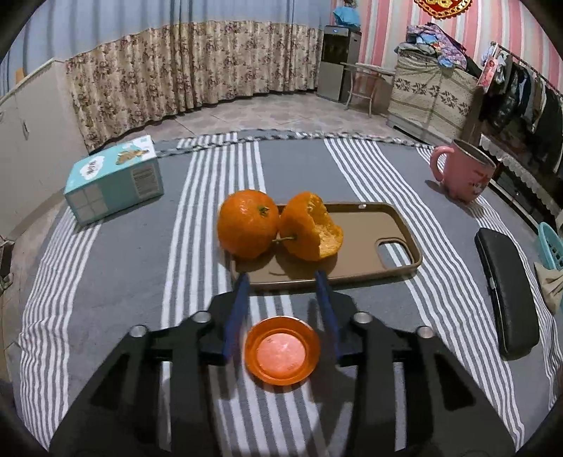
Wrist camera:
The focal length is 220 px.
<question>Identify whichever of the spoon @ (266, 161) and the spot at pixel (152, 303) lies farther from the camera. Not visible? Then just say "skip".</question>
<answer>skip</answer>
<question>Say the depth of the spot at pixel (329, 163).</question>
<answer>approx. 9.9 inches</answer>
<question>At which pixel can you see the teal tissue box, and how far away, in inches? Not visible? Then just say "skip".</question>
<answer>(114, 179), 6.2 inches</answer>
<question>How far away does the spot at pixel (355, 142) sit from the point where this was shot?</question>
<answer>approx. 11.5 inches</answer>
